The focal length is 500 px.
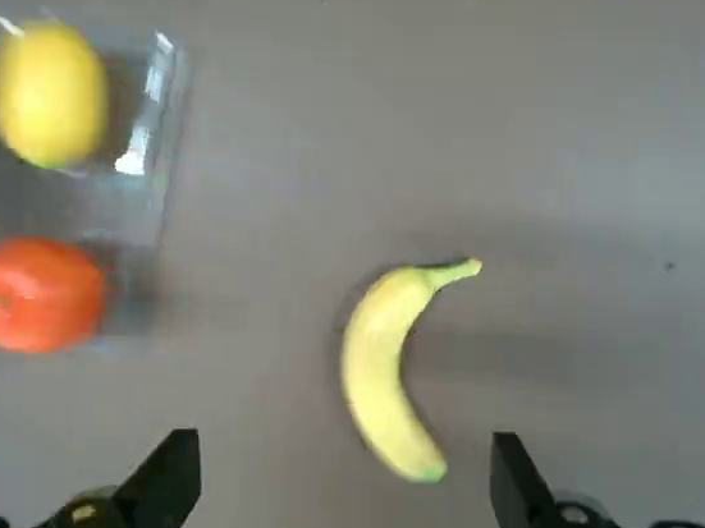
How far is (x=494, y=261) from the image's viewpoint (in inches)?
14.08

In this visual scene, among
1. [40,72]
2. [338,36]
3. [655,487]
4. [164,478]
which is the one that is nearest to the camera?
[164,478]

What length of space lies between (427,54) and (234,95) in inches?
5.36

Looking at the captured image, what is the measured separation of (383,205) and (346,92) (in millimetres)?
82

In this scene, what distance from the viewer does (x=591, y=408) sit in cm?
36.6

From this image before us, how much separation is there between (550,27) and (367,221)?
18.3cm

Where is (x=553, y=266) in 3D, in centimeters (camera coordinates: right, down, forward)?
(14.6, 0.2, 35.5)

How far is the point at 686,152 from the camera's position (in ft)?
1.124

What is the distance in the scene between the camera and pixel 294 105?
0.349m

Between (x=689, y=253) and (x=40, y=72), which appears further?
(x=689, y=253)

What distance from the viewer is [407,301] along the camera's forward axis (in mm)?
343

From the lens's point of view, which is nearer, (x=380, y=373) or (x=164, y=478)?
(x=164, y=478)

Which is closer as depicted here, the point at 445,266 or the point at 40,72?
the point at 40,72

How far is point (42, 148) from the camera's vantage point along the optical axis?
0.303 m

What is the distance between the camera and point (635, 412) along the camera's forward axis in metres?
0.364

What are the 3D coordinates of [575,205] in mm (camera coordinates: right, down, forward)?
(160, -42, 350)

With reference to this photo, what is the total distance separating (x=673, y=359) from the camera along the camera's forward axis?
0.359 metres

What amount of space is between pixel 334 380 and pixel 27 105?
0.259m

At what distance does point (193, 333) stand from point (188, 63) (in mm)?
191

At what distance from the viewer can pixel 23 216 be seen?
13.97 inches

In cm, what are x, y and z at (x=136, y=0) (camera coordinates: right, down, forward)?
(-14.6, -17.8, 34.4)

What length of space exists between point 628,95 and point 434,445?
0.291 metres

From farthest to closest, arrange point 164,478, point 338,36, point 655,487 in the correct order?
point 655,487 > point 338,36 > point 164,478
